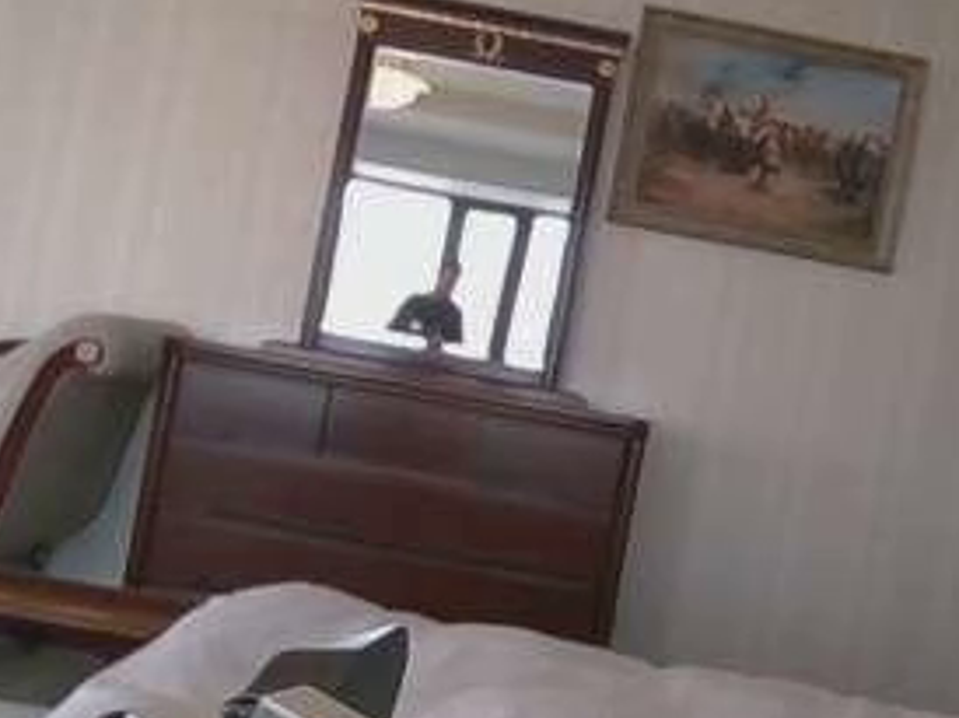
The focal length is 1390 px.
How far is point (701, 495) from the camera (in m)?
3.637
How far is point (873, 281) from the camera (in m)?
3.684
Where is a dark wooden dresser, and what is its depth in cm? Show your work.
Pixel: (453, 495)
Edge pixels: (149, 457), (628, 517)
Size in the image = √((628 − 149)² + (517 − 457)²) = 483 px
Real size ≈ 109.1 cm
Depth = focal length × real size / size in the image = 1390 × 109.1 / 483 = 314.0 cm
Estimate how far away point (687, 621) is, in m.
3.626
